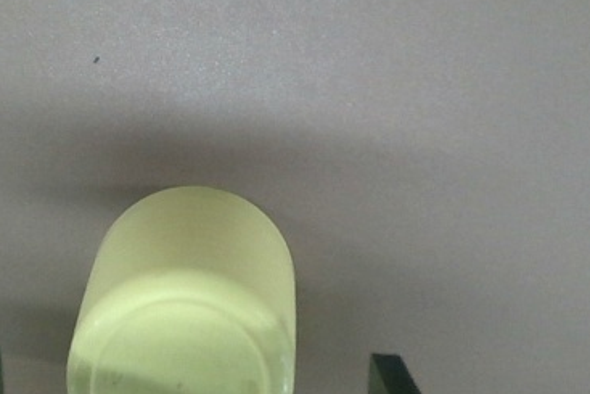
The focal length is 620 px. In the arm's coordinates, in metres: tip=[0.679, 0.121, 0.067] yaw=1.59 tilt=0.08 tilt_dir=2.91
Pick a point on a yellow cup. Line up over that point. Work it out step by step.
Yellow cup: at (185, 336)
Where the gripper would land: (191, 368)
Offset right in the image ~ -0.001 m
Offset up in the image ~ 0.014 m
Image right, in the arm's axes = (cos(yaw), sin(yaw)) = (cos(1.59), sin(1.59)) = (-0.019, 1.000)
Image up, in the arm's axes = (-sin(yaw), cos(yaw)) = (-1.000, -0.019)
Move = offset right * image right + offset up * image up = -0.001 * (-0.019, 1.000) + 0.014 * (-1.000, -0.019) = (-0.014, -0.001) m
Target = tip + move = (0.679, 0.121) + (-0.014, -0.001) = (0.665, 0.120) m
Length of the move = sqrt((-0.014)**2 + (-0.001)**2) = 0.014 m
Lined up already (within 0.02 m)? 0.014 < 0.02, so yes
